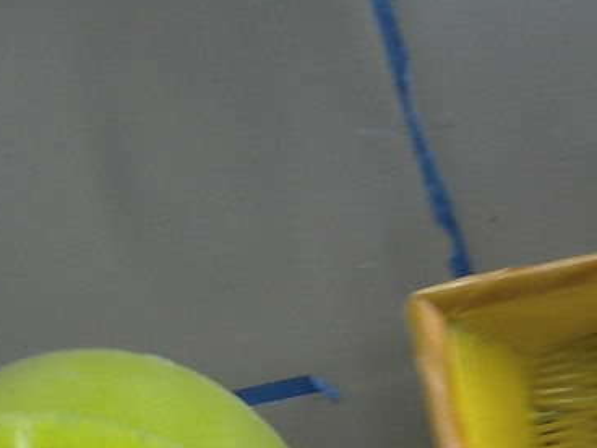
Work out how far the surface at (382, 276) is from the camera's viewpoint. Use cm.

39.3 centimetres

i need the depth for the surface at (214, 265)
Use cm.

42.9 centimetres

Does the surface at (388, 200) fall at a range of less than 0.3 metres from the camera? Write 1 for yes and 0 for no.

0

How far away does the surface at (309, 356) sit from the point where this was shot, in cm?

40.7 centimetres

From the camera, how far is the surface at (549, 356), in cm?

35.4 centimetres

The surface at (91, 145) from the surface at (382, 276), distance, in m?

0.200 metres

